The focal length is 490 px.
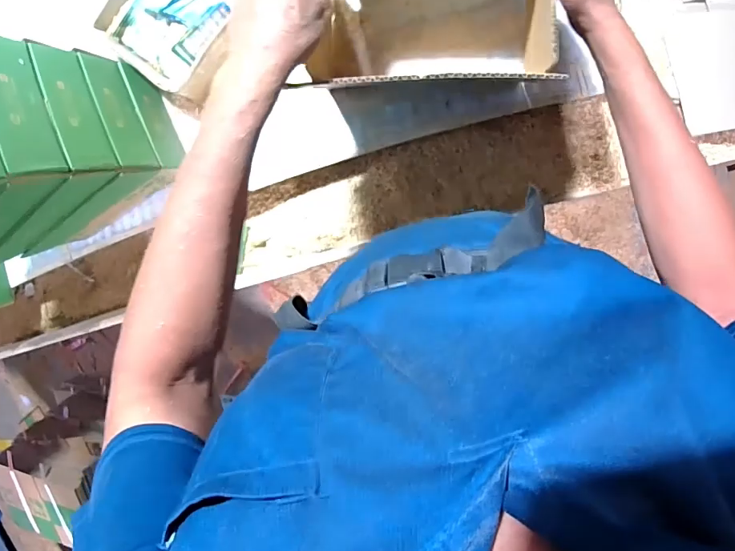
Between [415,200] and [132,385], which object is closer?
[132,385]

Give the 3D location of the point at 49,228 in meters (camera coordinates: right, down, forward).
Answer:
(-0.412, -0.063, 0.542)

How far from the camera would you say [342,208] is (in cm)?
73.2

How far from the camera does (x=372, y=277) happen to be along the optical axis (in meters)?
0.311

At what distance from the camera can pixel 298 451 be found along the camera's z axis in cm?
18.4

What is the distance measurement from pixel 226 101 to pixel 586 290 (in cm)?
27.1

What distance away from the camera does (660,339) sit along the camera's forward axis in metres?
0.192

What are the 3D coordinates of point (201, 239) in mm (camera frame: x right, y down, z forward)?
(-117, -26, 333)

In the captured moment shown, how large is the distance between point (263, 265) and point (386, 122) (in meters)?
0.308

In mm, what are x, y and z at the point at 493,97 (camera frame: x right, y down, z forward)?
(168, -238, 613)

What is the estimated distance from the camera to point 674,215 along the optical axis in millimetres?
326

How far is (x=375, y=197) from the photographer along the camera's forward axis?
700 millimetres

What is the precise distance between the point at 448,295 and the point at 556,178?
472 mm

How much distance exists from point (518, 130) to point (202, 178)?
1.551 ft

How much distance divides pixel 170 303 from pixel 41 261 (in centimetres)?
64.8

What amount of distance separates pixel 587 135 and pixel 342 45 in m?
0.368

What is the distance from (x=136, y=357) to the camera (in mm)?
314

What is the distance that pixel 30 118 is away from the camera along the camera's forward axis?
404 millimetres

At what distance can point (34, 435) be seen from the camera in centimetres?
127.2
